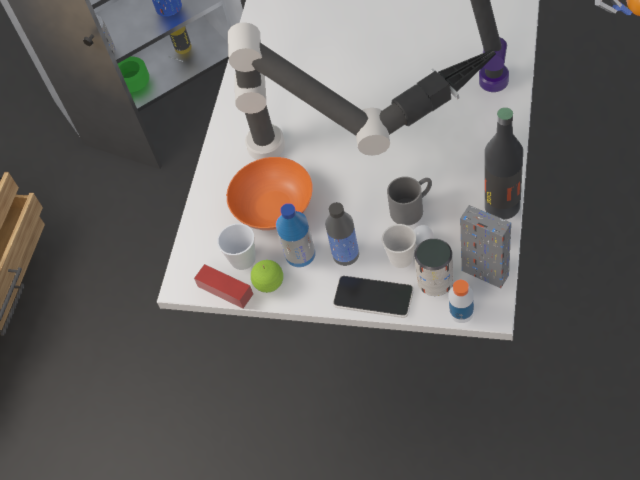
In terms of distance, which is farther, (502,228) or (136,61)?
(136,61)

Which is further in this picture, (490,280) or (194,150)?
(194,150)

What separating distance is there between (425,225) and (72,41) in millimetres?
1197

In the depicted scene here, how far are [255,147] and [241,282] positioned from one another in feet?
1.17

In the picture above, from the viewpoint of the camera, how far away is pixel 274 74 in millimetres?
2005

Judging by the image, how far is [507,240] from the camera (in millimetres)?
1885

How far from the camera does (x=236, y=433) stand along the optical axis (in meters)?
2.56

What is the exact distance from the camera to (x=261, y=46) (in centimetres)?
200.2

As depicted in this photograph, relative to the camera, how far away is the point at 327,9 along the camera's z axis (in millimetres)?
2506

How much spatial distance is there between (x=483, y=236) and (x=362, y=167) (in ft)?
1.41

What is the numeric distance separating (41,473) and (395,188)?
1231 millimetres

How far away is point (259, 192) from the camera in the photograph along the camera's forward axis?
2211 mm

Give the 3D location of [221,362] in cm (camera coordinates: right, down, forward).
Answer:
(-26.7, 33.2, 268.3)

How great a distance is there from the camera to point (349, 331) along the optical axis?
2.68 metres

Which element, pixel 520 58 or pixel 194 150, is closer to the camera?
pixel 520 58

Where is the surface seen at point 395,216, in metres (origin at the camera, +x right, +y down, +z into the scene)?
(0.160, -0.050, 2.102)

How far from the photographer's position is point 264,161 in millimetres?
2201
